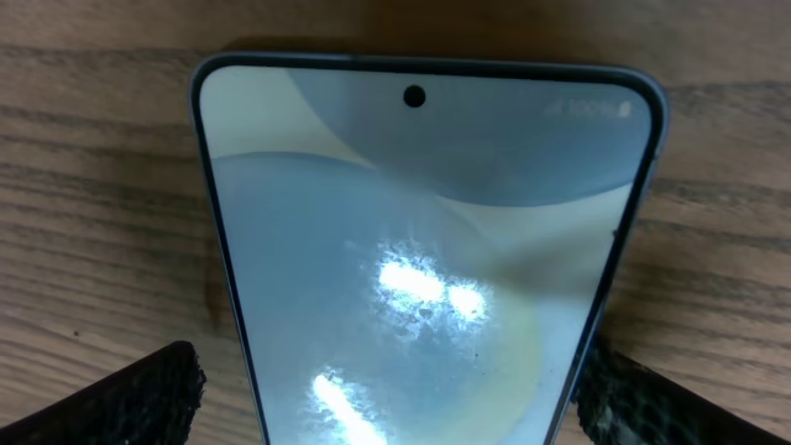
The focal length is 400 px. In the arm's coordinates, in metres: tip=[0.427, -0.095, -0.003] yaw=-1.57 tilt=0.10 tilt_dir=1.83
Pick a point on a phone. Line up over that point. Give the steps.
Phone: pixel (427, 183)
Where the gripper would land: (392, 366)
Offset right in the picture ≈ 0.006 m
Offset up in the picture ≈ 0.049 m
Picture right, in the arm's axes = (cos(yaw), sin(yaw)) = (cos(-1.57), sin(-1.57)) = (0.001, -1.000)
Picture up, in the arm's axes = (-sin(yaw), cos(yaw)) = (1.000, 0.001)
Move = offset right · picture right + offset up · picture up = 0.006 · (0.001, -1.000) + 0.049 · (1.000, 0.001) = (0.049, -0.006) m
Target = tip + move = (0.427, -0.095) + (0.049, -0.006) = (0.476, -0.101) m
Length of the move = √(0.049² + (-0.006)²) = 0.049 m
Lined up already (within 0.02 m)? 0.049 ≥ 0.02, so no
